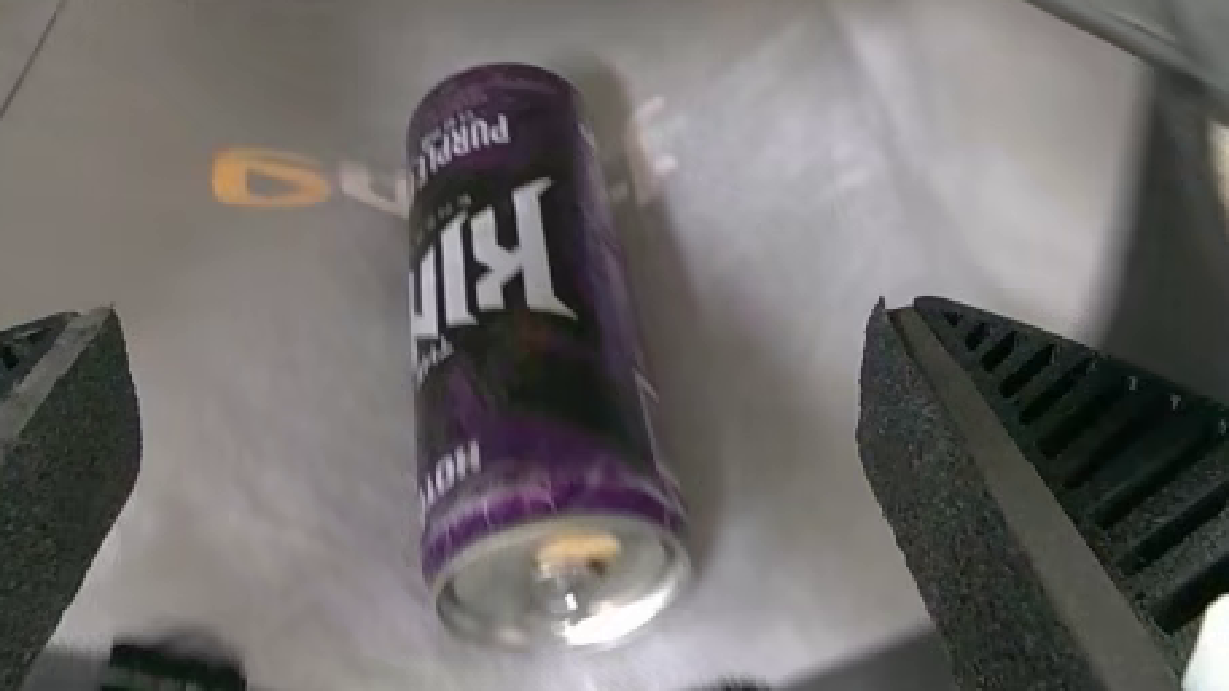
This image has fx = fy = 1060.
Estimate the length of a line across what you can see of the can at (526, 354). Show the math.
Physical size ≈ 5.1 cm
Opposite edges: (415, 360), (638, 350)
Size in pixels = sqrt((638 - 415)^2 + (360 - 350)^2) = 223 px
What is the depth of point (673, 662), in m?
0.25
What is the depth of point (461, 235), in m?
0.26
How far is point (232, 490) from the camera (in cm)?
23.2
